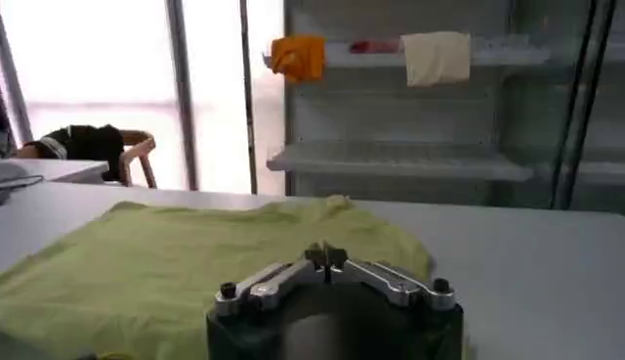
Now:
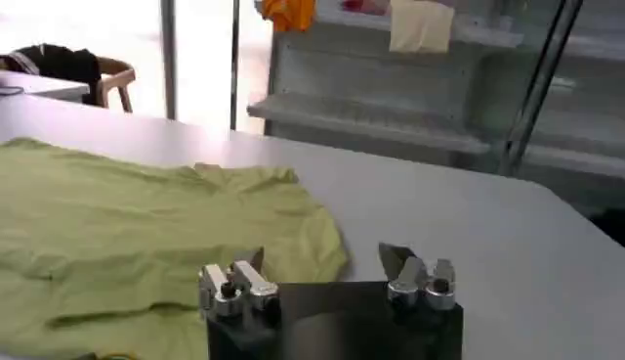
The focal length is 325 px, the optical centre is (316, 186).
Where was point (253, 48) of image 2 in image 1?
[266, 104]
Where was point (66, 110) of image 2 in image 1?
[81, 194]
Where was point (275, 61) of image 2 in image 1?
[290, 111]
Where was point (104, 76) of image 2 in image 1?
[126, 148]
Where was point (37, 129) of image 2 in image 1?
[47, 223]
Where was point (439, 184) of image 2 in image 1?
[505, 233]
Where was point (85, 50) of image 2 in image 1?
[108, 125]
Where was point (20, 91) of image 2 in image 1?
[41, 179]
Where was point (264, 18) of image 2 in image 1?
[274, 72]
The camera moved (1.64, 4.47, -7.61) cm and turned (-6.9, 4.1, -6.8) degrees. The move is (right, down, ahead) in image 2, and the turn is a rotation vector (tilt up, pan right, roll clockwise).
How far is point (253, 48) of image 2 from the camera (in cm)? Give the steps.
Same point in image 1: (266, 104)
Lens distortion: small
Without the rotation = (266, 104) rotated by (6.9, -4.1, 6.8) degrees = (252, 52)
Disparity in y = 52 - 48 = 4 px, too small to triangulate
Depth by eye ≈ 166.9 cm
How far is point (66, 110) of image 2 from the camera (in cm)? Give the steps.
Same point in image 1: (81, 194)
Lens distortion: small
Without the rotation = (81, 194) rotated by (6.9, -4.1, 6.8) degrees = (44, 123)
Disparity in x = 44 - 66 = -22 px
Pixels from centre = 44 - 316 = -272 px
Depth = (focal length · move right - pixels from centre · move ahead) / disparity = (325 · 1.64 - (-272) · (-7.61)) / (-22) = (533 - 2069.92) / (-22) = -1536.92 / (-22) = 69.9 cm
